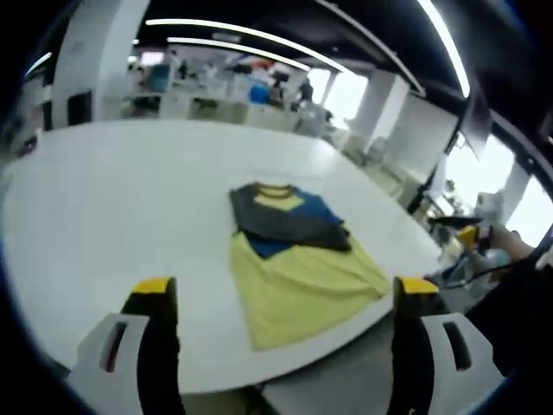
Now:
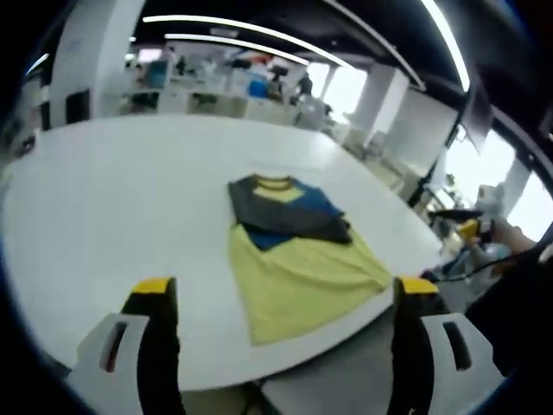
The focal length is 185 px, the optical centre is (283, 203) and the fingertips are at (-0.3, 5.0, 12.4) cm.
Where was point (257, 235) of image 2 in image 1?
[258, 243]
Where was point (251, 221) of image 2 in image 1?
[251, 229]
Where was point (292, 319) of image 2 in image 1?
[292, 325]
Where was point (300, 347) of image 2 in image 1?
[300, 352]
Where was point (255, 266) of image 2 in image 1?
[255, 274]
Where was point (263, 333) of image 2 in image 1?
[263, 339]
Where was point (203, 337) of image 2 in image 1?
[204, 340]
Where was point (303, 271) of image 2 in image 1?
[303, 279]
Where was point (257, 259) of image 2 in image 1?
[257, 267]
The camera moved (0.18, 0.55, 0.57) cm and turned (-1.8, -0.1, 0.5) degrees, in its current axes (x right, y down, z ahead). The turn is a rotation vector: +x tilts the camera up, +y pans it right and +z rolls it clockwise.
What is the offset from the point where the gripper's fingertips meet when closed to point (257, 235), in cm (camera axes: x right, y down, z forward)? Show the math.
Same point in image 1: (258, 243)
Lens distortion: small
Corrected for the turn = (258, 243) rotated by (1.8, 0.1, -0.5) degrees = (259, 237)
Shift in x = 259 - 257 = 2 px, too small to triangulate
Depth ≈ 37.8 cm
Right of the camera ≈ -5.3 cm
Down from the camera ≈ 6.7 cm
From the fingertips = (right, down, depth) - fingertips = (-5.3, 6.7, 37.8) - (-0.3, 5.0, 12.4) = (-5.0, 1.7, 25.4) cm
Would the fingertips close on that exact spot? no
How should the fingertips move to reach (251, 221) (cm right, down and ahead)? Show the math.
Same point in image 1: (251, 229)
Lens distortion: small
Corrected for the turn = (251, 229) rotated by (1.8, 0.1, -0.5) degrees = (252, 223)
Shift in y = 223 - 221 = 2 px, too small to triangulate
Depth ≈ 38.3 cm
Right of the camera ≈ -6.8 cm
Down from the camera ≈ 3.9 cm
From the fingertips = (right, down, depth) - fingertips = (-6.8, 3.9, 38.3) - (-0.3, 5.0, 12.4) = (-6.5, -1.1, 25.9) cm
Would the fingertips close on that exact spot? no
